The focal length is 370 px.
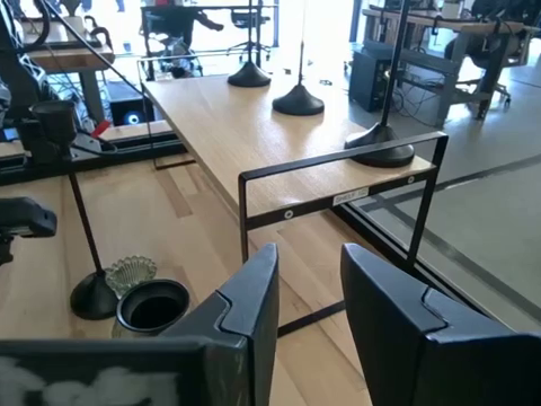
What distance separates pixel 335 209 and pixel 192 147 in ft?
0.804

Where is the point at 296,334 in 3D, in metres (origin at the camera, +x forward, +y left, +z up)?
(0.357, -0.026, -0.128)

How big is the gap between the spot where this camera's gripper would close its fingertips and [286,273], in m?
0.326

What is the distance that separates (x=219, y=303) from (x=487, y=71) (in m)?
3.931

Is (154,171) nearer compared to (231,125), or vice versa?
(231,125)

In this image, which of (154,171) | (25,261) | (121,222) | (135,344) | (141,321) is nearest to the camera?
(135,344)

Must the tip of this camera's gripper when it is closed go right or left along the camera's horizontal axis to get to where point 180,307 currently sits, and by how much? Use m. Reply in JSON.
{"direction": "left", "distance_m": 0.056}

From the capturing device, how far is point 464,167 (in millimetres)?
2550

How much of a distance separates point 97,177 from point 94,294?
0.944 feet

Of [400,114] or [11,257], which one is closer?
[11,257]

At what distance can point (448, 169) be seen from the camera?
251.5 cm

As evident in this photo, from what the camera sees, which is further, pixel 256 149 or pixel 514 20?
pixel 514 20

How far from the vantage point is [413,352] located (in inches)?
2.53

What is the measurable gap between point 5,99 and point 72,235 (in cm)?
17.8

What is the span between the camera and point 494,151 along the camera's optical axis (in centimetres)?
277.4

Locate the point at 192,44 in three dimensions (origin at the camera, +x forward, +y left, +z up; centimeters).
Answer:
(354.4, 75.4, 152.9)

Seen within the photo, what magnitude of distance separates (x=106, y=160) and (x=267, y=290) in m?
0.641

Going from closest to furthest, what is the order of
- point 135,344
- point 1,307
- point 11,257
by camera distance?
1. point 135,344
2. point 11,257
3. point 1,307

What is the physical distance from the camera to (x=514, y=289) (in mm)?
1566

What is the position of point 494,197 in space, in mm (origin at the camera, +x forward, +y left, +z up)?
(2200, -1377, 31)

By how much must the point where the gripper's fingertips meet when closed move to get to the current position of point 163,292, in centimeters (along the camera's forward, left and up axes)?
(7.3, 6.6, -2.6)

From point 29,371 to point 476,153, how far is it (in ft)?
10.361

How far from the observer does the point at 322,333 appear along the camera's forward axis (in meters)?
0.358

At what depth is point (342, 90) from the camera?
12.262 ft

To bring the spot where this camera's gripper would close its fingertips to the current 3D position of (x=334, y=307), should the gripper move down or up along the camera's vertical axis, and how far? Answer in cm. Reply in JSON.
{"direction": "down", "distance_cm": 9.2}

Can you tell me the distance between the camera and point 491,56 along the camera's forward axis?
3.160 m

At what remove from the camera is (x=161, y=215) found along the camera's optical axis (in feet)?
1.720
